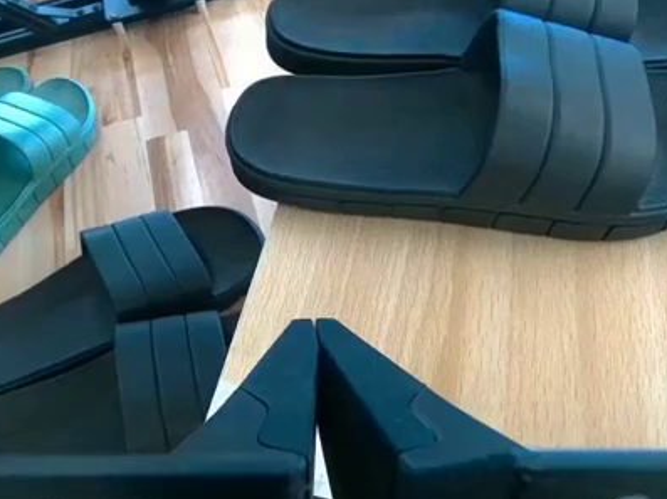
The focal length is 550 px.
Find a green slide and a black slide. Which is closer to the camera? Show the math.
Green slide: pixel (24, 140), depth ≈ 51.2 cm
Black slide: pixel (553, 143), depth ≈ 22.8 cm
Depths: 22.8 < 51.2
Closer: black slide
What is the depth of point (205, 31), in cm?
65.9
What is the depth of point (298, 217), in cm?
30.4
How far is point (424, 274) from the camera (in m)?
0.274
